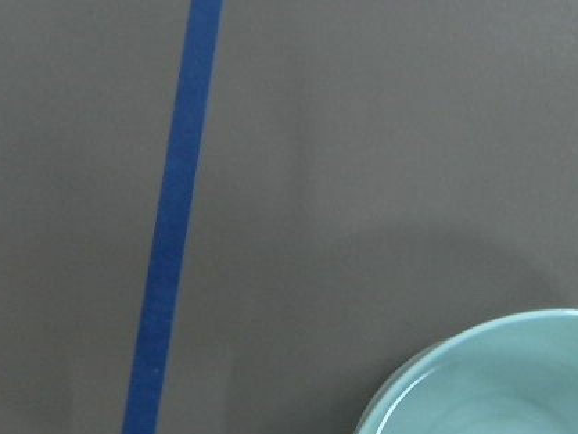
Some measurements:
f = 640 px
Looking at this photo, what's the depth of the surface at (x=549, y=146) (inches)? 8.2 inches
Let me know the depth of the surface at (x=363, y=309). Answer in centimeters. 20.3 centimeters
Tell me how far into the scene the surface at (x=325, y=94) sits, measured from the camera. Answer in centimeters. 20.5 centimeters
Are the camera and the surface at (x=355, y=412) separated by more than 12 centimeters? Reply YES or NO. YES
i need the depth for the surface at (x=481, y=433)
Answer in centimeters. 20.0 centimeters
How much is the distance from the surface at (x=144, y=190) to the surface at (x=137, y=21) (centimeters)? 5.4 centimeters
